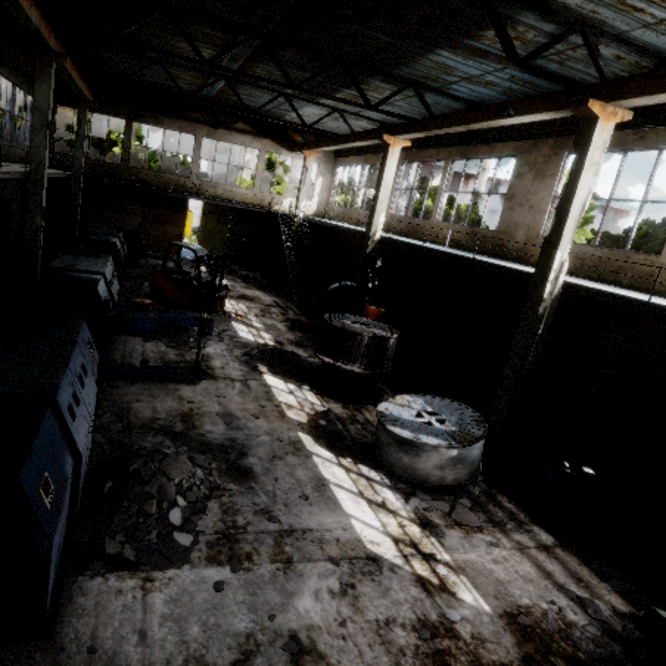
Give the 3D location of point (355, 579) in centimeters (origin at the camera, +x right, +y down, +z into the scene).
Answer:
(26, 324, 648)

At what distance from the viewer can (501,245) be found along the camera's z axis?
16920mm

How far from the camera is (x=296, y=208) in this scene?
27.7 meters

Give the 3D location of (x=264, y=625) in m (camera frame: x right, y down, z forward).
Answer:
(-0.80, 3.27, 5.43)

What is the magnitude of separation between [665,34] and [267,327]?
523 inches

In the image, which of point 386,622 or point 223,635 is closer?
point 223,635

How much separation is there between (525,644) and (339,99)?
15.4 m

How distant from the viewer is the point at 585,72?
44.1ft

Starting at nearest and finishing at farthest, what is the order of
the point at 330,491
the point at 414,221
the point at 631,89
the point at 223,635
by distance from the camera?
the point at 223,635 → the point at 330,491 → the point at 631,89 → the point at 414,221

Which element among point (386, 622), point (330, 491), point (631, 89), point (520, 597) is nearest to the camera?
point (386, 622)

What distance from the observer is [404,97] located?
1904 cm

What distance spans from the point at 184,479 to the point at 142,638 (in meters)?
2.42

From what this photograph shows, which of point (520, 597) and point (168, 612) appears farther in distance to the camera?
point (520, 597)

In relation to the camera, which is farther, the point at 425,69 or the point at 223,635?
the point at 425,69

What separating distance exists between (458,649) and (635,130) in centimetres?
1308

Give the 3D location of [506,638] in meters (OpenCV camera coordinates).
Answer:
(2.05, 3.70, 6.23)

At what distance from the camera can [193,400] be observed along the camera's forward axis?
10.3 m

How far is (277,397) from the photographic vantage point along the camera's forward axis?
11580 millimetres

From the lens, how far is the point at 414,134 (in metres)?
17.0

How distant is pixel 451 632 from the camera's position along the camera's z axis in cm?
608

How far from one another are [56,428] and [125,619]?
2241mm

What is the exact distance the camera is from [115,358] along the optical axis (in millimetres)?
11506

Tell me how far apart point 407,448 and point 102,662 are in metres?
5.80
